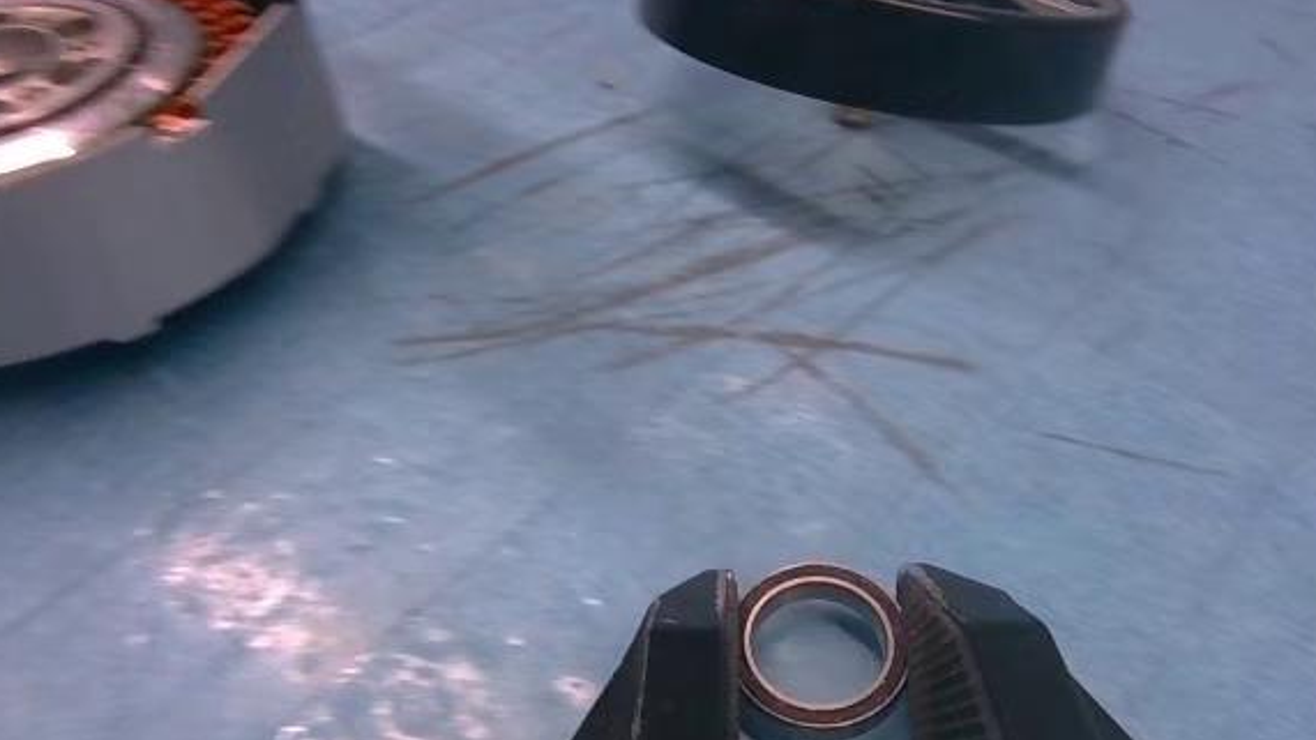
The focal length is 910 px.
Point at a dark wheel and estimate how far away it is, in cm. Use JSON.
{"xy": [883, 28], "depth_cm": 13.0}
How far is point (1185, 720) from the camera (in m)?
0.106
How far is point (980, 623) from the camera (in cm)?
8.1
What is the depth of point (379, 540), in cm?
11.9
